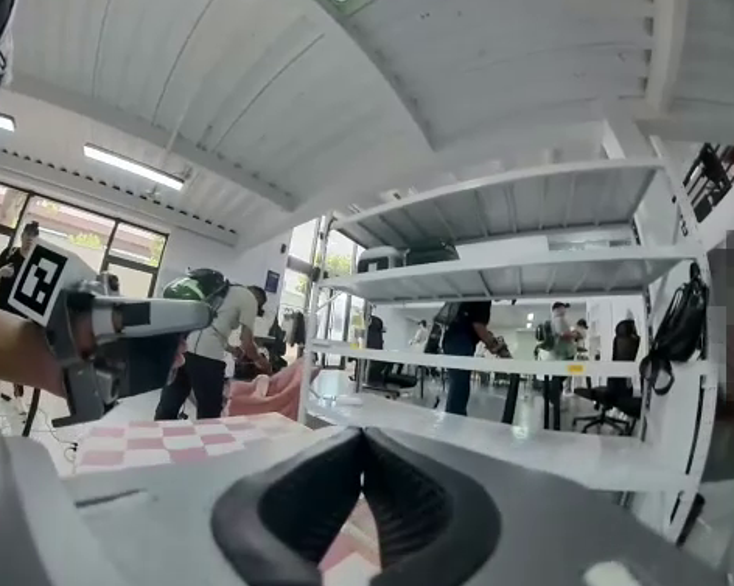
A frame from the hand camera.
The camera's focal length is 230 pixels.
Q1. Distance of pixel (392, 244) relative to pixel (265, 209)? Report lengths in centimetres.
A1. Roughly 255.1 centimetres.

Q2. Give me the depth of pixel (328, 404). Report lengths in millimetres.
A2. Somewhere near 1403 millimetres.

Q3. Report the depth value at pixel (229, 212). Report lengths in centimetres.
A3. The depth is 349.8 centimetres.

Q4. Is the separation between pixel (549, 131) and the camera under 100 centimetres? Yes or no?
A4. no

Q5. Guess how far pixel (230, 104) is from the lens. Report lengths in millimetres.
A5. Estimated at 1650 millimetres.

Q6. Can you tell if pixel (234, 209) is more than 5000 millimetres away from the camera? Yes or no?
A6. no

